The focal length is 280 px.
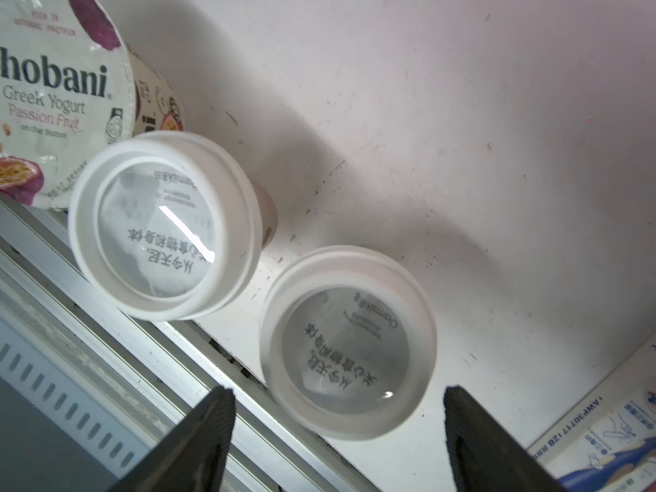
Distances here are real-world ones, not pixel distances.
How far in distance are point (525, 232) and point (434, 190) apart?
0.057 meters

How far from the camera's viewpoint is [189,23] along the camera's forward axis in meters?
0.159

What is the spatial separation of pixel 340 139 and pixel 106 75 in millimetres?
111

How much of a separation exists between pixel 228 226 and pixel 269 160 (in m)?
0.081

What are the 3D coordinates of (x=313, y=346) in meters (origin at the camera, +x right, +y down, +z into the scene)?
(-0.006, 0.037, 0.110)

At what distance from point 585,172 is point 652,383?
0.377 feet

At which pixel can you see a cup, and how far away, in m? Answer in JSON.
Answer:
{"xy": [348, 341], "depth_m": 0.108}

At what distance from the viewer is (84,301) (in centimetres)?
19.7

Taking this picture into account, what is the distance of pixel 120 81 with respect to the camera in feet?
0.379

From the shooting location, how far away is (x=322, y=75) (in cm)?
15.6

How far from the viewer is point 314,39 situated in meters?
0.153

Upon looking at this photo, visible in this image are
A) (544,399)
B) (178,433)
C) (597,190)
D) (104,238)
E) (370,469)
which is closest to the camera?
(178,433)

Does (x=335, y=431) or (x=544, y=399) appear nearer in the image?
(x=335, y=431)

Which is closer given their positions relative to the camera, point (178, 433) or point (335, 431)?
point (178, 433)

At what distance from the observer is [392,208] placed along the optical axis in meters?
0.164

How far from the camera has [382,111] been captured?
0.156 m

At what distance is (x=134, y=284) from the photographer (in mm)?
108

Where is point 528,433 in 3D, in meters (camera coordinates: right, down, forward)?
(0.131, 0.114, 0.179)
